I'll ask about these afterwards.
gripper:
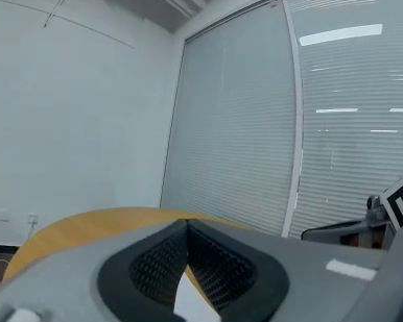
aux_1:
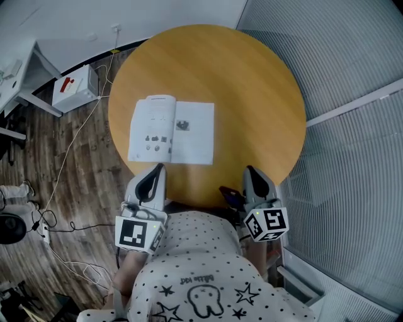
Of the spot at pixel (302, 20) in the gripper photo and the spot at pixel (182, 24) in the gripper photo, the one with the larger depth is the spot at pixel (182, 24) in the gripper photo.
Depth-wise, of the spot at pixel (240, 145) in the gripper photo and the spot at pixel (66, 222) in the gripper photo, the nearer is the spot at pixel (66, 222) in the gripper photo.
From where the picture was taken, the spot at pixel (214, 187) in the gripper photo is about 111.7 cm away.
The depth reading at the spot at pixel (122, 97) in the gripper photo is 139.9 cm.
